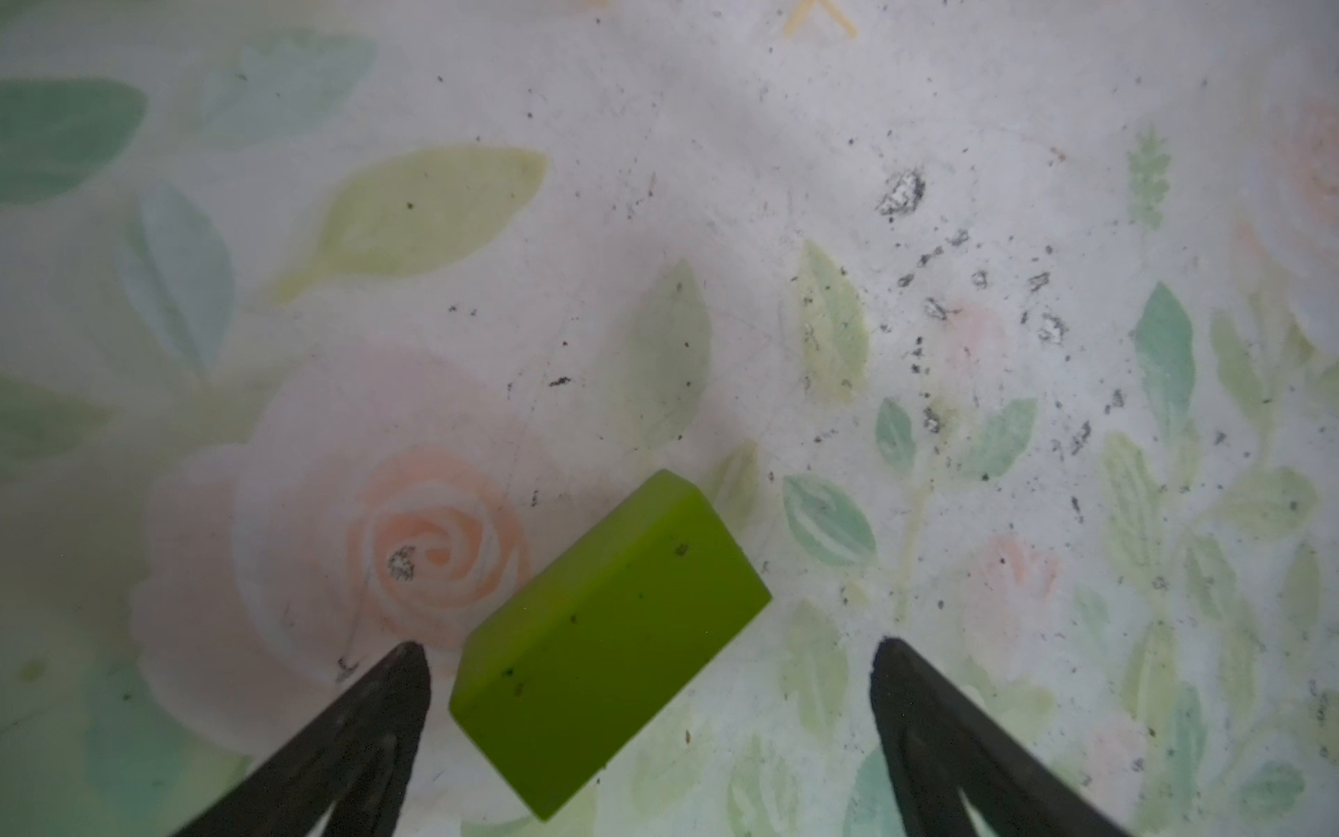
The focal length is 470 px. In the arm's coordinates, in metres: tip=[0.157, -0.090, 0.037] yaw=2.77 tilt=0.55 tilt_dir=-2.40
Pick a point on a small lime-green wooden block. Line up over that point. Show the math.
Small lime-green wooden block: at (609, 646)
Going straight down, the gripper lands at: (649, 674)
Error right in the picture ≈ -0.008 m
Error up in the picture ≈ 0.007 m
Picture right, in the arm's axes = (cos(yaw), sin(yaw)) = (cos(2.77), sin(2.77)) = (-0.932, 0.363)
Picture up, in the arm's axes = (-sin(yaw), cos(yaw)) = (-0.363, -0.932)
Move = error right × picture right + error up × picture up = -0.008 × (-0.932, 0.363) + 0.007 × (-0.363, -0.932) = (0.005, -0.009) m
Target = tip + move = (0.157, -0.090) + (0.005, -0.009) = (0.162, -0.099) m
Length of the move = √(0.005² + (-0.009)²) = 0.010 m
Lined up before the move (within 0.02 m)? 0.010 < 0.02, so yes
